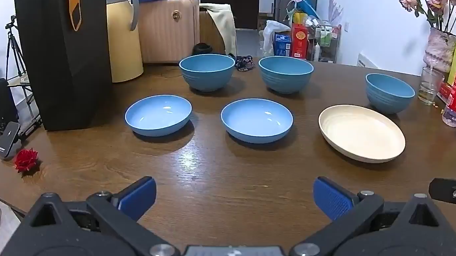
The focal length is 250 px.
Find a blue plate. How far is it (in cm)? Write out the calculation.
Location: (252, 120)
Edge pixels: (222, 121), (292, 121)
Size in pixels = 292 − 222 = 70 px
Real size ≈ 14.5 cm
Depth = focal length × real size ÷ size in pixels = 250 × 14.5 ÷ 70 = 51.8 cm
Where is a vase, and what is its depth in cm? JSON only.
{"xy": [437, 54], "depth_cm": 67.3}
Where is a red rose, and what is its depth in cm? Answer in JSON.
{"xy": [25, 159], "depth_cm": 35.7}
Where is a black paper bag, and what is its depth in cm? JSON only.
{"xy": [66, 60], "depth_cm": 41.2}
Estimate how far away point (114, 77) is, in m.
0.710
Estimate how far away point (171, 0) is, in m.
0.722
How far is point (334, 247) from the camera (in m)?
0.055
